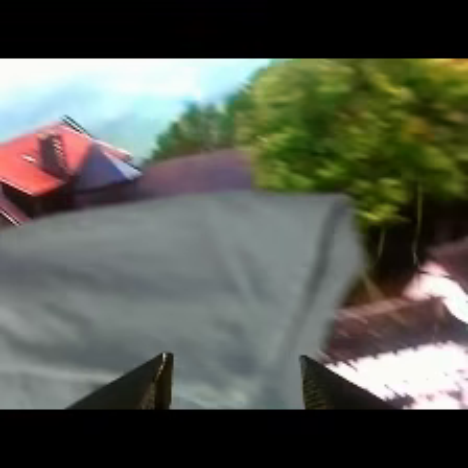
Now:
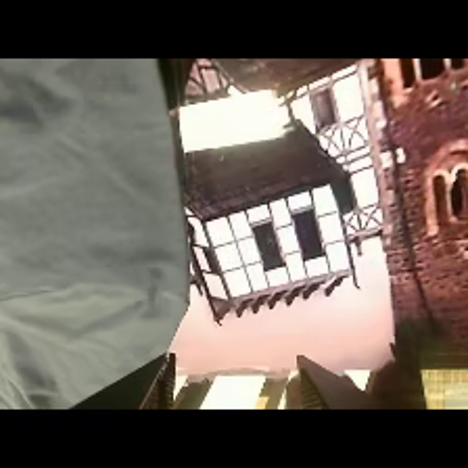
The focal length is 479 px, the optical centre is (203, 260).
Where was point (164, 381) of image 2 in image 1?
on the gripper
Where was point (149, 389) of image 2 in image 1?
on the gripper
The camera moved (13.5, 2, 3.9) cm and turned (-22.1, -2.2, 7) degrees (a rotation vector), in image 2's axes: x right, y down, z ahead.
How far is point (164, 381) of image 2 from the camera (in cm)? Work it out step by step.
Same point in image 1: it moves with the camera, so can't triangulate
Estimated depth ≈ 17.4 cm
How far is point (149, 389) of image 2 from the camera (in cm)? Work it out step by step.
Same point in image 1: it moves with the camera, so can't triangulate
Estimated depth ≈ 15.5 cm
